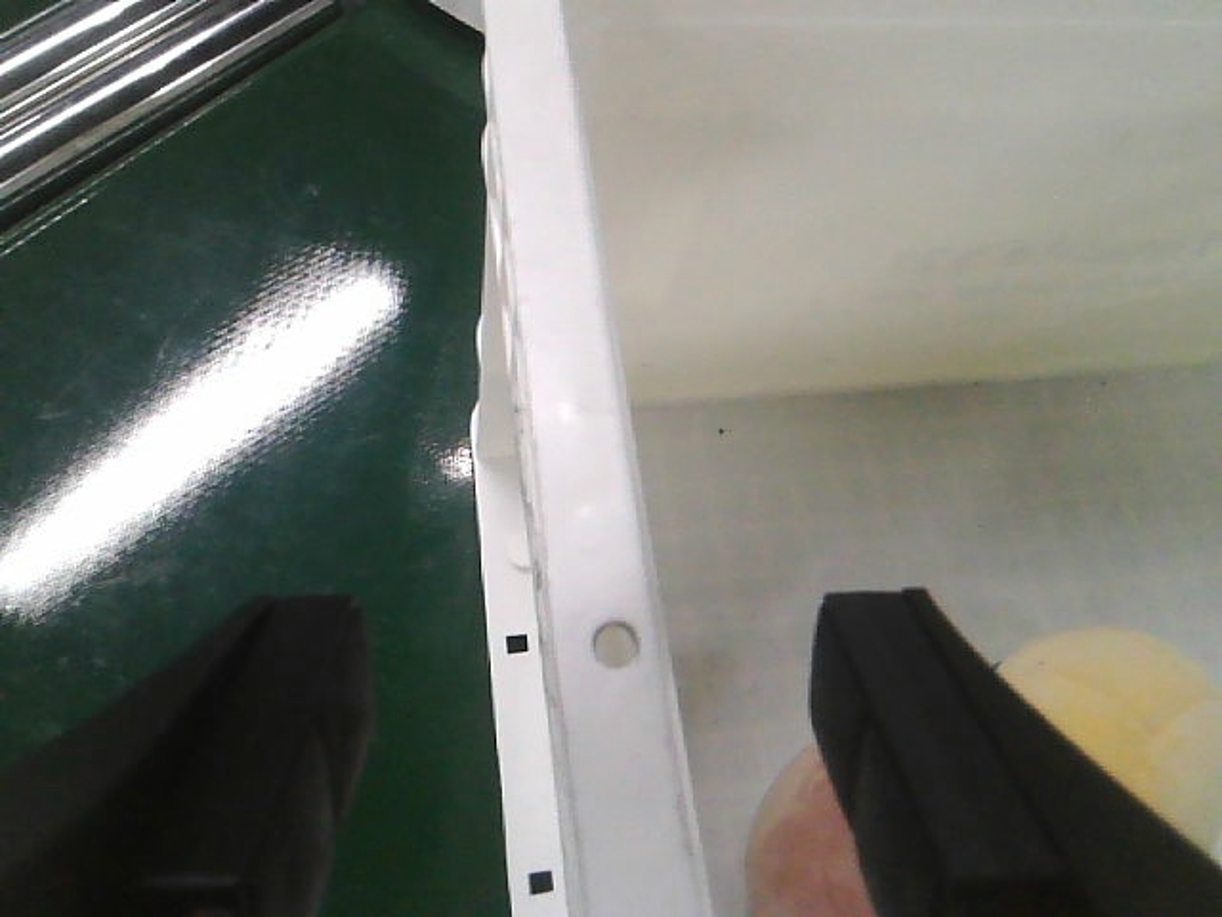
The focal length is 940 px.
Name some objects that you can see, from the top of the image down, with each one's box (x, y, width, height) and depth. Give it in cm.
1. white plastic bin: [474, 0, 748, 917], 32.3 cm
2. metal rail: [0, 0, 338, 229], 42.3 cm
3. yellow fruit: [1001, 629, 221, 221], 29.5 cm

